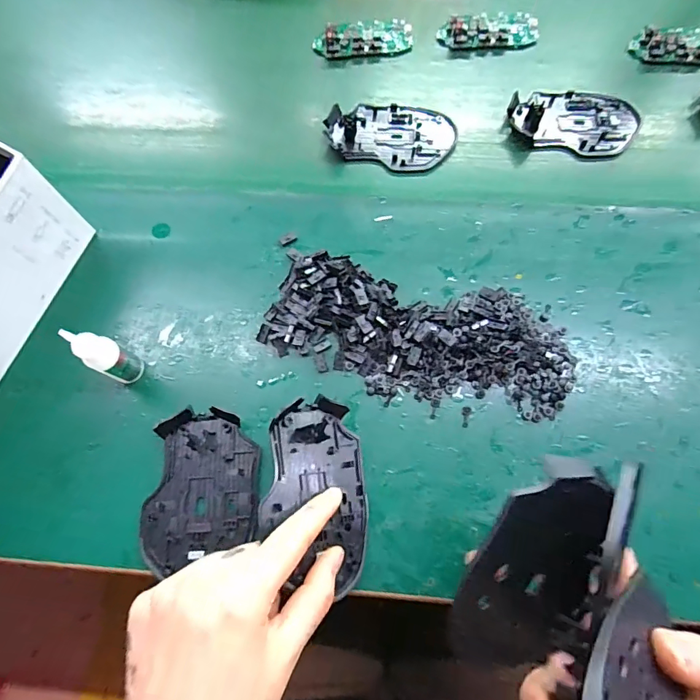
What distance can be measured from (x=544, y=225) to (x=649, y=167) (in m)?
0.119

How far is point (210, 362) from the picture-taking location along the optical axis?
33.0 centimetres

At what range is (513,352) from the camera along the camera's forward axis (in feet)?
1.041

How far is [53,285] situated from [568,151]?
448 mm

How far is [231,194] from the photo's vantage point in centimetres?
38.6

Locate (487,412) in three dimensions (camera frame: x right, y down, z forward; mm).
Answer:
(98, 45, 313)

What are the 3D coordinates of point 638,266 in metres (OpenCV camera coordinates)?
(0.226, -0.065, 0.345)

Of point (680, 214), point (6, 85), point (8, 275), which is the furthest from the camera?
point (6, 85)

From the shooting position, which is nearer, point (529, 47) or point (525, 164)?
point (525, 164)

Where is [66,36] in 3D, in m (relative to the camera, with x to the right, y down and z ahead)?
(-0.544, -0.600, 0.842)

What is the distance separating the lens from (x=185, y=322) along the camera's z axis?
341 millimetres

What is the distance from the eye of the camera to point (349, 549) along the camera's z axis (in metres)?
0.274

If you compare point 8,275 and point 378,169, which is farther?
point 378,169

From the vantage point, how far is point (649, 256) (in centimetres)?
34.7

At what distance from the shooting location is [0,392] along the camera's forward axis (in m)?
0.328

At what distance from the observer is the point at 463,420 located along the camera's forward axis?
1.018ft

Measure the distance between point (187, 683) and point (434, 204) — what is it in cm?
35.4

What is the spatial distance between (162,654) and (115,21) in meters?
1.043

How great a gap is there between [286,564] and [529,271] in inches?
10.70

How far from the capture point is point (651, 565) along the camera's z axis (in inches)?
11.09

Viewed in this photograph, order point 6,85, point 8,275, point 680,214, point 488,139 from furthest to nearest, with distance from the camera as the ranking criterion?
point 6,85, point 488,139, point 680,214, point 8,275

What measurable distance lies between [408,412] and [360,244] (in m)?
0.142

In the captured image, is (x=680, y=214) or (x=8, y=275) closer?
(x=8, y=275)
